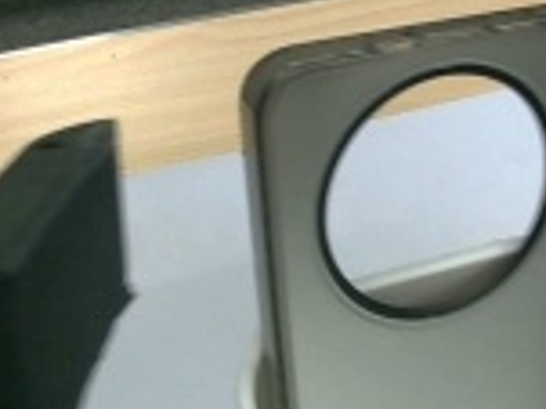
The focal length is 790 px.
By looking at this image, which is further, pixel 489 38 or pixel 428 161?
pixel 428 161

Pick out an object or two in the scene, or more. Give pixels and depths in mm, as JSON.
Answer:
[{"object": "plate", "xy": [446, 403], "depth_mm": 173}]

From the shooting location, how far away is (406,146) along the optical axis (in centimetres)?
31.3

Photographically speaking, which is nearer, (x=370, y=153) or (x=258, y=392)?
(x=258, y=392)

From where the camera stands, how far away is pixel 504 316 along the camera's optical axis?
0.555ft

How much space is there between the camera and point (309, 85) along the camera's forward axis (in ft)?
0.427

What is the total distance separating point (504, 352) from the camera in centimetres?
17.3

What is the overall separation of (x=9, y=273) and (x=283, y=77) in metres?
0.070

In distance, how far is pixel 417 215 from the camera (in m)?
0.292

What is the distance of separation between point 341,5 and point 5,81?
167mm

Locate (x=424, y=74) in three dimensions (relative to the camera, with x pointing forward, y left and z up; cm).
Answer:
(13.9, -2.8, 2.4)

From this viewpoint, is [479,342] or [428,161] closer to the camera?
[479,342]

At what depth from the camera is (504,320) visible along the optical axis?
6.68 inches

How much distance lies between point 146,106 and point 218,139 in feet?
0.121

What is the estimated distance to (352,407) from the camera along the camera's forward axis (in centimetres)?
16.3

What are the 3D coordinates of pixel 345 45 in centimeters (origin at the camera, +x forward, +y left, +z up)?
(13.2, -1.2, 2.7)

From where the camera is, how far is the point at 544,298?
0.170 metres

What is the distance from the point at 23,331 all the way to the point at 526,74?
0.358ft
